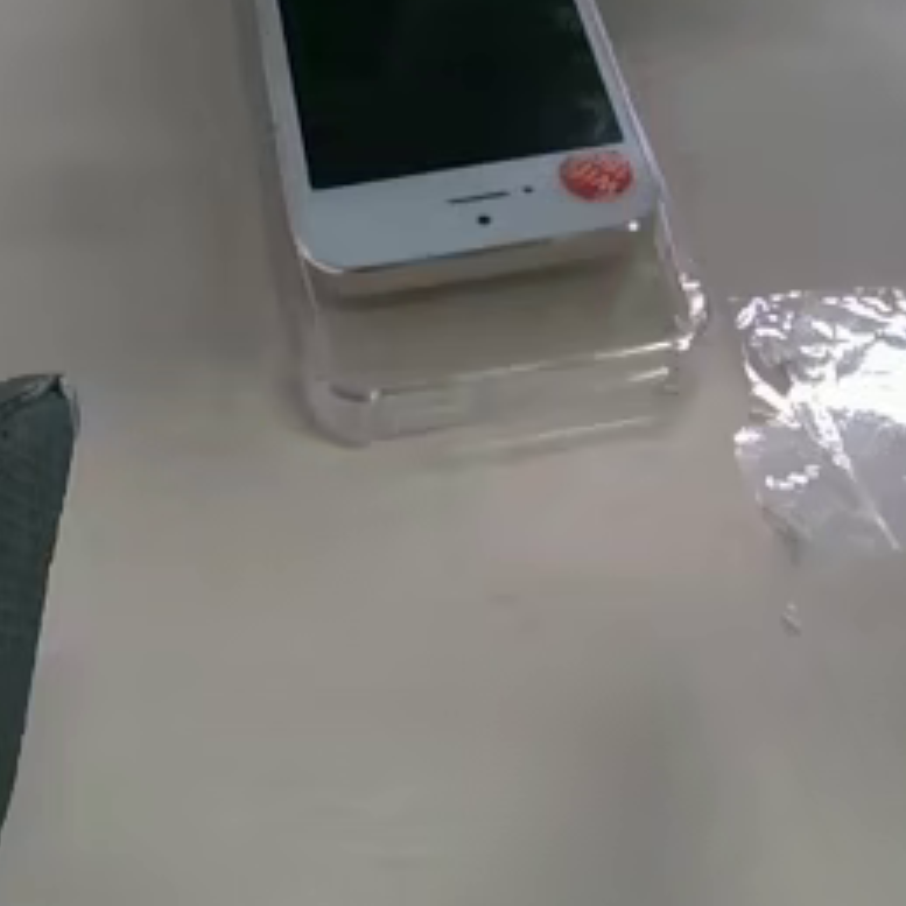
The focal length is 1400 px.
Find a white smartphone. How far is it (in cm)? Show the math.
Position in the image: (453, 124)
Edge pixels: (263, 56), (591, 1)
Apparent size = √((591 − 263)² + (56 − 1)²) = 333 px
Real size ≈ 5.4 cm
Depth = focal length × real size / apparent size = 1400 × 5.4 / 333 = 22.7 cm
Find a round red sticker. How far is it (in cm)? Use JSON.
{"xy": [603, 176], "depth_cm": 20.5}
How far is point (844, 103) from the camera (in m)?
0.231
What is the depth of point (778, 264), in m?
0.209
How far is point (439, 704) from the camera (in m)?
0.164
